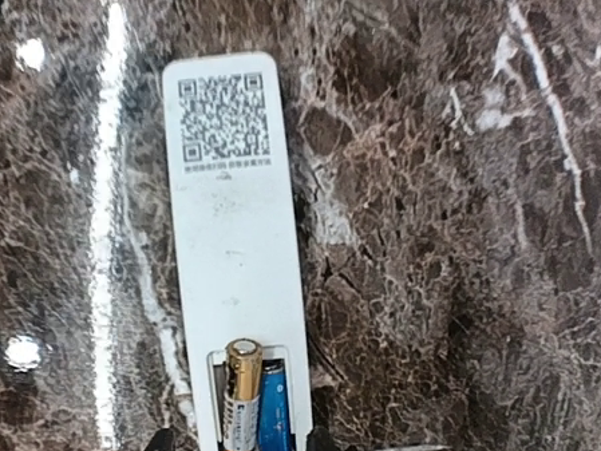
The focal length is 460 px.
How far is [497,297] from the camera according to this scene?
16.0 centimetres

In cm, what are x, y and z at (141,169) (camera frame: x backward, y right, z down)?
(-14.7, -5.3, -1.9)

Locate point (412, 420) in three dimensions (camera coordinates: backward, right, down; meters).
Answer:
(-0.156, 0.043, 0.071)

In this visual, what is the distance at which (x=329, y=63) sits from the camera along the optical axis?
0.155 meters

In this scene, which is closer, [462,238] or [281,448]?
[281,448]

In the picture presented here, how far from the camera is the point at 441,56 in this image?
16.0cm

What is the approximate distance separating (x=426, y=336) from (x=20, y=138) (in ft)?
0.533

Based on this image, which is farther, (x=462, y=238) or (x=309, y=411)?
(x=462, y=238)

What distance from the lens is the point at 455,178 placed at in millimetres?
159

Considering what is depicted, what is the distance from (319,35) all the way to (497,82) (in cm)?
7.1

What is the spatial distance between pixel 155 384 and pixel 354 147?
0.106 metres

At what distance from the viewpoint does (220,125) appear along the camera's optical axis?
0.129 m

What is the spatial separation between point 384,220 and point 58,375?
0.128m

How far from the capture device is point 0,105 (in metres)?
0.141

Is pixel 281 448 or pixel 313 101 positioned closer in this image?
pixel 281 448

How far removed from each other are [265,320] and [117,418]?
69mm

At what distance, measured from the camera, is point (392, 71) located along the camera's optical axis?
158 millimetres

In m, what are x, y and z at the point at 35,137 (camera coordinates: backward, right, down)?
(-0.143, -0.094, -0.032)

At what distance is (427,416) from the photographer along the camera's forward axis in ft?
0.513

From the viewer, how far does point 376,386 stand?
0.154m

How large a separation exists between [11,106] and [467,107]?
0.170 metres
